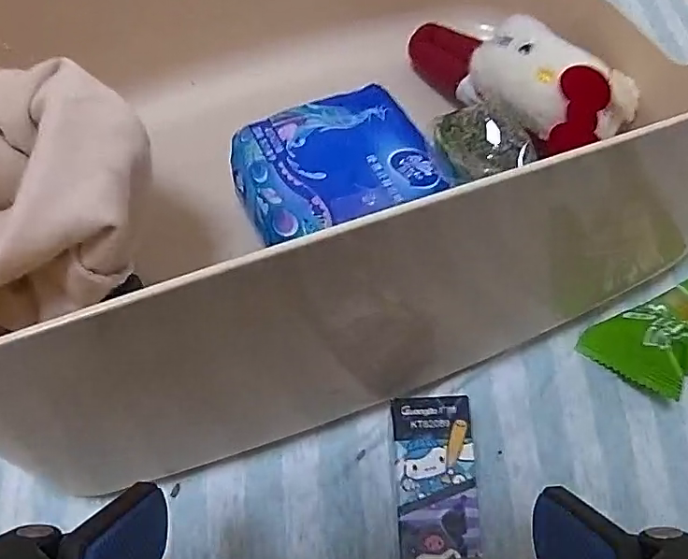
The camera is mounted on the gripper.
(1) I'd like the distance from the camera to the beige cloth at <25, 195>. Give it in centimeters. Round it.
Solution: About 18 centimeters
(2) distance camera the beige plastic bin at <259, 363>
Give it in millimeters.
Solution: About 163 millimeters
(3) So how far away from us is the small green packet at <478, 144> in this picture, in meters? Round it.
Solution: About 0.26 meters
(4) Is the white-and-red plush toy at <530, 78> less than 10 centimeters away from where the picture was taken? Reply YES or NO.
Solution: NO
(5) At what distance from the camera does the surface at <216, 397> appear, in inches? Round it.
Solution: About 7 inches
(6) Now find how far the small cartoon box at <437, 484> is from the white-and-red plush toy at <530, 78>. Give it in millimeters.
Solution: About 166 millimeters
